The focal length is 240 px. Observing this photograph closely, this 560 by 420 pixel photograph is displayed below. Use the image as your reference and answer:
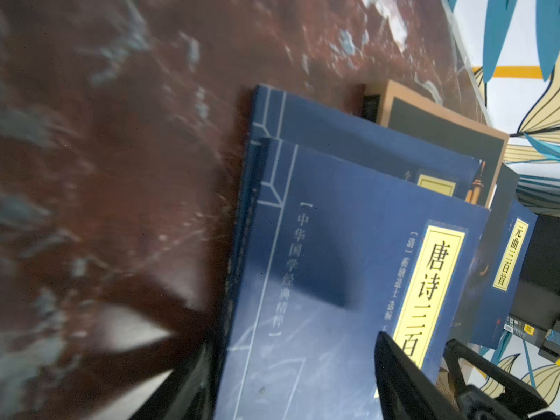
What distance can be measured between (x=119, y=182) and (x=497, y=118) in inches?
15.72

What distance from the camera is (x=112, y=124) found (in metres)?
0.065

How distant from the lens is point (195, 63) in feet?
0.235

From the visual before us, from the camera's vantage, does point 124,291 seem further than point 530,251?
No

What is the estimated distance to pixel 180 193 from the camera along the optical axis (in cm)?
7.8

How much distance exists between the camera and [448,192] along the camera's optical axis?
120 mm

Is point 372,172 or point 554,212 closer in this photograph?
point 372,172

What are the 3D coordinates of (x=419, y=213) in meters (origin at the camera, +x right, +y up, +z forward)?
(0.062, -0.002, 0.100)

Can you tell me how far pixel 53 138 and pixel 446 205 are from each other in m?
0.141

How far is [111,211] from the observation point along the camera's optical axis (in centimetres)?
6.9

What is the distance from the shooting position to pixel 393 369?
73 millimetres

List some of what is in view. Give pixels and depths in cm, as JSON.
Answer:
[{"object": "navy book", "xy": [323, 273], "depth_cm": 8.7}]

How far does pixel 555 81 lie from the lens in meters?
0.202

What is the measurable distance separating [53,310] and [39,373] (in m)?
0.018

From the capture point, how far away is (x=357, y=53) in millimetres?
106

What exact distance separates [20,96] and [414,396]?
117 mm

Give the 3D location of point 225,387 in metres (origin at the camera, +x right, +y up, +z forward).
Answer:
(-0.018, -0.057, 0.082)

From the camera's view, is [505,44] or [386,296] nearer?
[386,296]
